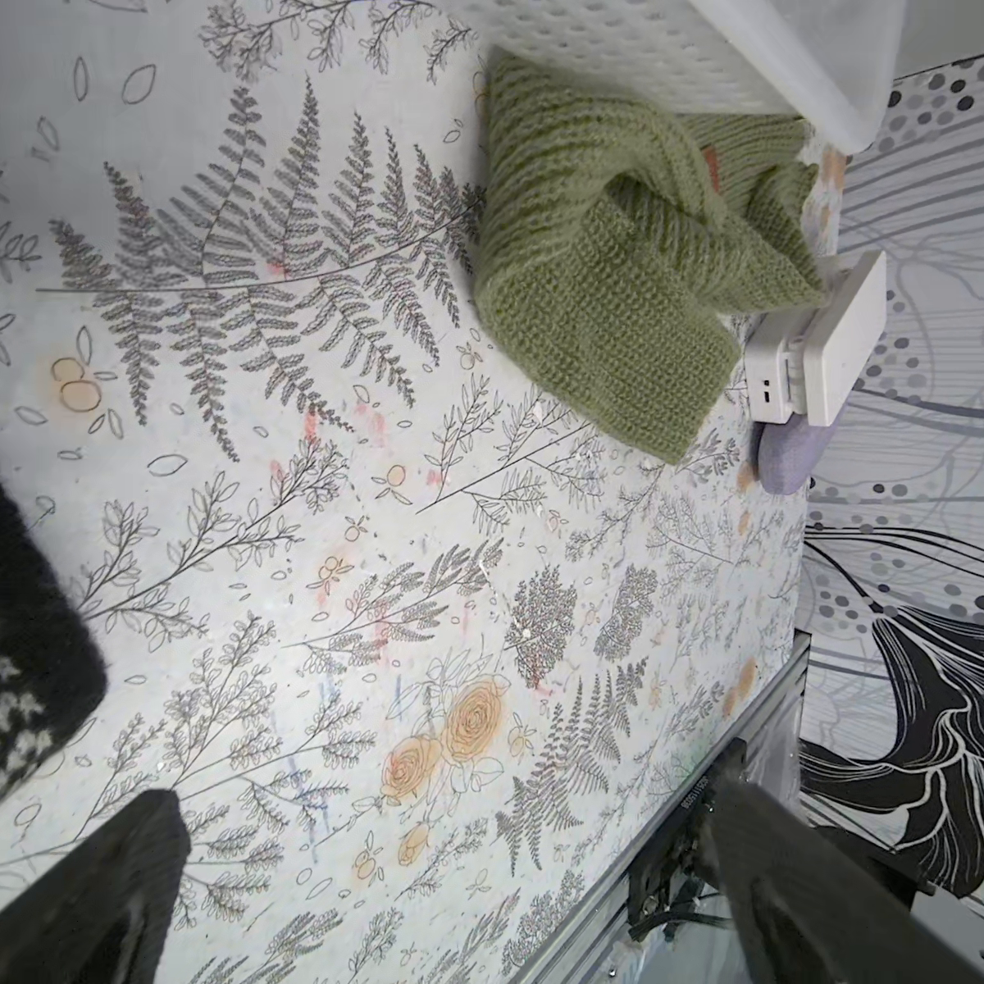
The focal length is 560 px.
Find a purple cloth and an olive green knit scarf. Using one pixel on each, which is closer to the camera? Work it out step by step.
Purple cloth: pixel (793, 442), depth ~ 44.0 cm
Olive green knit scarf: pixel (640, 230), depth ~ 25.3 cm
Depths: 25.3 < 44.0
Closer: olive green knit scarf
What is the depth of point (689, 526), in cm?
40.0
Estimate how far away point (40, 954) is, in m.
0.062
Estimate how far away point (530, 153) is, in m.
0.211
